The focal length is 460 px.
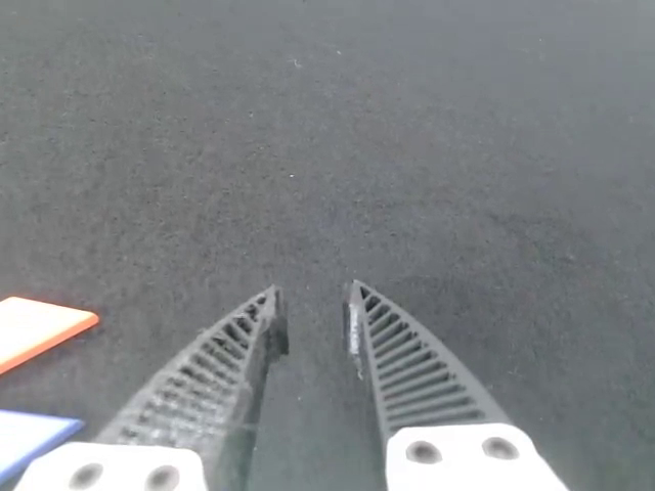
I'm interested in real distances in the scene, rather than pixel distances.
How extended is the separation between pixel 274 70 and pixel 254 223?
10.4cm

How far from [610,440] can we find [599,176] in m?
0.130

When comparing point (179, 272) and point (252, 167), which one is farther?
point (252, 167)

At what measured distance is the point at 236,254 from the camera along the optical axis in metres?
0.205

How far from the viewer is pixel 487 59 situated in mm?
280

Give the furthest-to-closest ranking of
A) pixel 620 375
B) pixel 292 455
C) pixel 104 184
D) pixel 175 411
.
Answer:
pixel 104 184 > pixel 620 375 > pixel 292 455 > pixel 175 411

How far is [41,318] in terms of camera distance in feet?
0.593

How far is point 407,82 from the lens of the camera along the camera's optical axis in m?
0.267

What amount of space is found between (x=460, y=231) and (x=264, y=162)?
0.330ft

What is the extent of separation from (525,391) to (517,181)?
0.342 ft

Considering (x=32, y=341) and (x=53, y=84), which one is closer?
(x=32, y=341)

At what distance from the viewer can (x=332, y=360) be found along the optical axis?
0.183 m

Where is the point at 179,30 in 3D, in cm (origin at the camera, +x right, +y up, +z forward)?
(-8.5, 12.5, 28.0)

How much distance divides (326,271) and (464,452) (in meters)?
0.131

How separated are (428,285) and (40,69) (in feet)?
0.783

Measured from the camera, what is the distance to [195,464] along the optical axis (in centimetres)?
7.2

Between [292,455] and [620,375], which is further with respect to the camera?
[620,375]

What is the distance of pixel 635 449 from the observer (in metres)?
0.171

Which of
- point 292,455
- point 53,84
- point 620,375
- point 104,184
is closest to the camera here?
point 292,455

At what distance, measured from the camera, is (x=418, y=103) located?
25.8 cm

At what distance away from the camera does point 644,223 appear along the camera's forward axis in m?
0.224

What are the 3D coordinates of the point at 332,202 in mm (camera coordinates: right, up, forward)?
(5, 17, 222)

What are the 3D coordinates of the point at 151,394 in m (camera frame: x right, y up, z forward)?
(-0.032, -0.030, 0.089)
